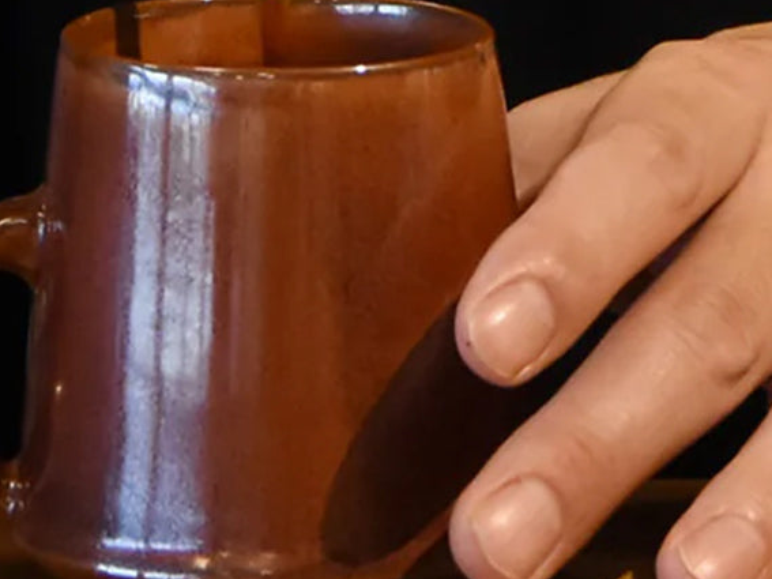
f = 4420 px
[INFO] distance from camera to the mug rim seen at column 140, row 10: 73.5 centimeters
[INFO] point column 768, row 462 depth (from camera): 69.7 centimeters
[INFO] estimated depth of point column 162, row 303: 68.9 centimeters
